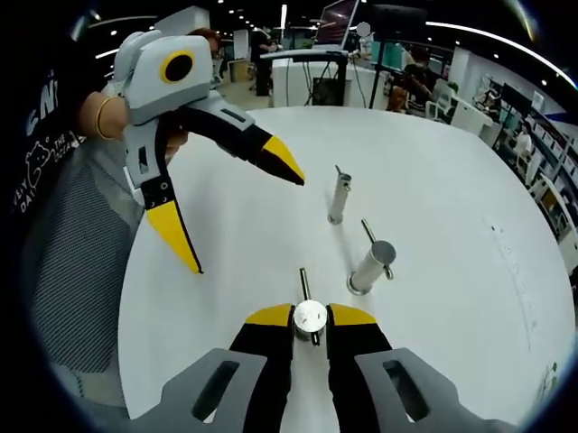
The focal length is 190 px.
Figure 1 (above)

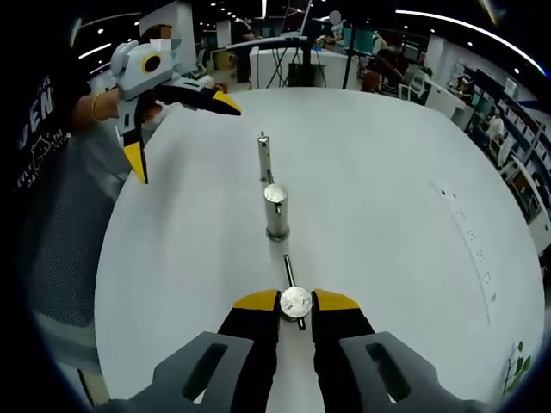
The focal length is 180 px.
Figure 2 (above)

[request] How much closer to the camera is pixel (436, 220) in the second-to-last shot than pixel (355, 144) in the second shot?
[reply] 7.4 cm.
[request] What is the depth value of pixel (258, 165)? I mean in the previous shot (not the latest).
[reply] 15.8 cm.
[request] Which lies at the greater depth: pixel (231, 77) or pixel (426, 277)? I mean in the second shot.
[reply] Pixel (231, 77).
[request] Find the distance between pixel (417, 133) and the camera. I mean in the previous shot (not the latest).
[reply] 42.3 cm.
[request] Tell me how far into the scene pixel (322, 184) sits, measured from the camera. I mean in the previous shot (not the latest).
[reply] 26.4 cm.
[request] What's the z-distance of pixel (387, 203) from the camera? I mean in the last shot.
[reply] 22.4 cm.
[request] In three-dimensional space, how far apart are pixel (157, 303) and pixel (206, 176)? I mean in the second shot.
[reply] 18.5 cm.
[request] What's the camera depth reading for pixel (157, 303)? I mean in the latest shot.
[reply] 14.1 cm.
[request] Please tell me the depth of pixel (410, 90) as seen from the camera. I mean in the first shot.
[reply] 155.3 cm.
